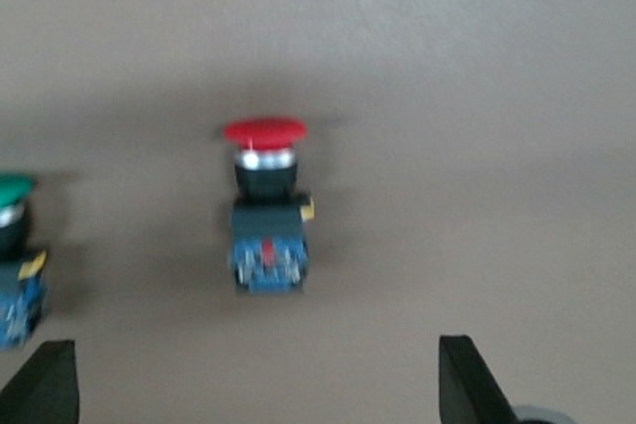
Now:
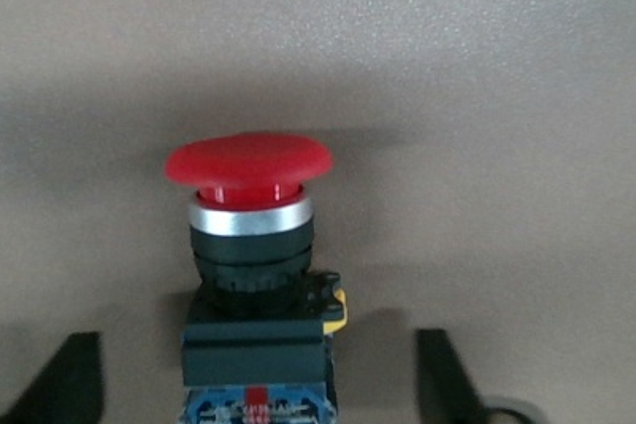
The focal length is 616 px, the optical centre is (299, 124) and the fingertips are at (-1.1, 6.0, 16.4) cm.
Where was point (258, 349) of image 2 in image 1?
[268, 224]
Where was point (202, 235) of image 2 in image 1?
[240, 169]
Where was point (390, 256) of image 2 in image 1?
[339, 182]
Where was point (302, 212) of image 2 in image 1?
[292, 158]
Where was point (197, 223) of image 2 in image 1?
[238, 163]
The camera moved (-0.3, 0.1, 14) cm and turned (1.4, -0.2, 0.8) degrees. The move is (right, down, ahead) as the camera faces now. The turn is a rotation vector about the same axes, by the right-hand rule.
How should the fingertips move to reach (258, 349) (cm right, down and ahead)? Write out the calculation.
Match in image 1: (268, 224)
Lens distortion: small
Corrected for the turn = (268, 224) rotated by (-1.4, 0.2, -0.8) degrees = (272, 240)
Disparity in y = 240 - 349 = -109 px
Pixels from centre = 240 - 124 = 116 px
Depth = (focal length * move down - pixels from centre * move ahead) / disparity = (616 * 0.1 - 116 * 14) / (-109) = (61.6 - 1624) / (-109) = -1562.4 / (-109) = 14.3 cm
Right of the camera = (x - centre x) * depth / focal length = (258 - 299) * 14.3 / 616 = -1.0 cm
Down from the camera = (y - centre y) * depth / focal length = (349 - 124) * 14.3 / 616 = 5.2 cm
Offset = (right, down, depth) - fingertips = (-1.0, 5.2, 14.3) - (-1.1, 6.0, 16.4) = (0.1, -0.8, -2.1) cm
If I closed now, would that point be between the fingertips? yes
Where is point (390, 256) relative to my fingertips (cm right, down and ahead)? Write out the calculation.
Match in image 1: (339, 182)
Lens distortion: small
Corrected for the turn = (339, 182) rotated by (-1.4, 0.2, -0.8) degrees = (342, 197)
Disparity in y = 197 - 256 = -59 px
Pixels from centre = 197 - 124 = 73 px
Depth = (focal length * move down - pixels from centre * move ahead) / disparity = (616 * 0.1 - 73 * 14) / (-59) = (61.6 - 1022) / (-59) = -960.4 / (-59) = 16.3 cm
Right of the camera = (x - centre x) * depth / focal length = (390 - 299) * 16.3 / 616 = 2.4 cm
Down from the camera = (y - centre y) * depth / focal length = (256 - 124) * 16.3 / 616 = 3.5 cm
Offset = (right, down, depth) - fingertips = (2.4, 3.5, 16.3) - (-1.1, 6.0, 16.4) = (3.5, -2.5, -0.1) cm
If I closed now, would that point be between the fingertips? no
